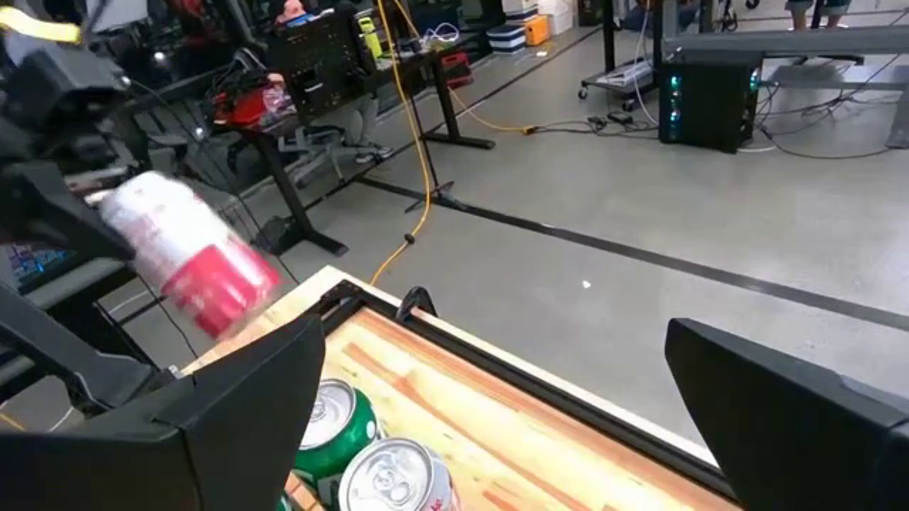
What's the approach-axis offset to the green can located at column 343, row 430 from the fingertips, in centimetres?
About 13.6 cm, forward only.

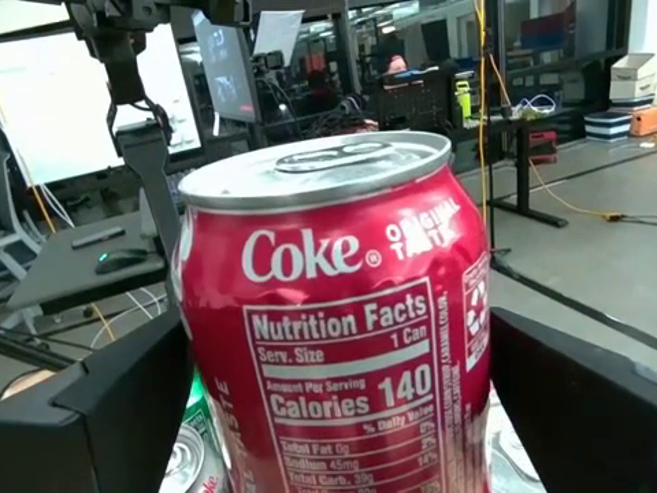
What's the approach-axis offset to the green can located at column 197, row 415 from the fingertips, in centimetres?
About 7.0 cm, forward only.

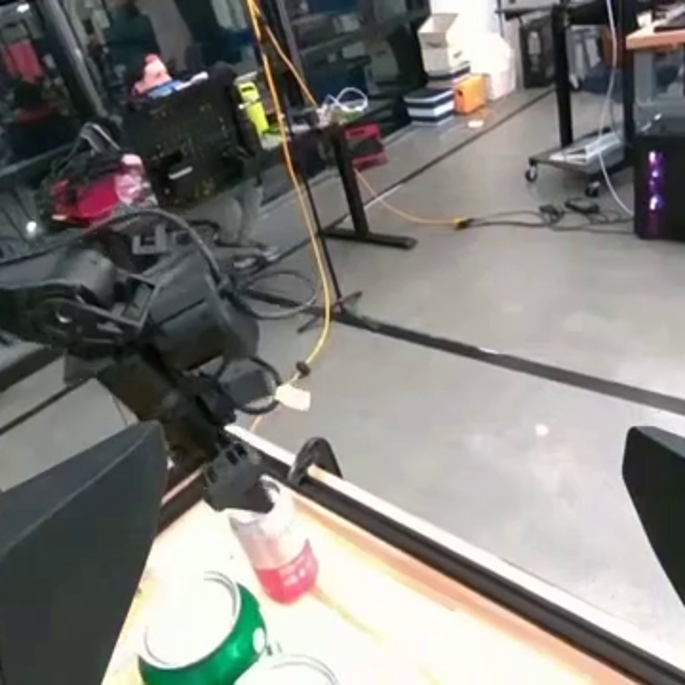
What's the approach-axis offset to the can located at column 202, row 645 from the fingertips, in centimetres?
About 12.5 cm, forward only.

